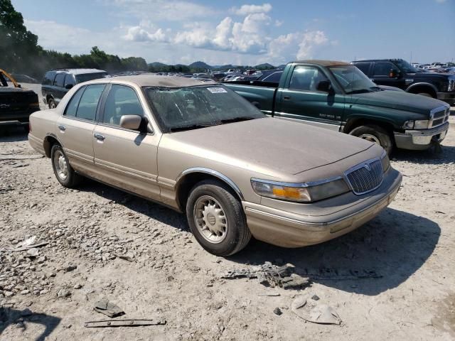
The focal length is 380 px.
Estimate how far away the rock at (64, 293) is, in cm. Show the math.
Edges: (57, 293), (71, 293)
Real span ≈ 11.7 cm
Apparent span = 71 − 57 = 14 px
Distance = focal length × real span ÷ apparent span = 380 × 11.7 ÷ 14 = 317.6 cm
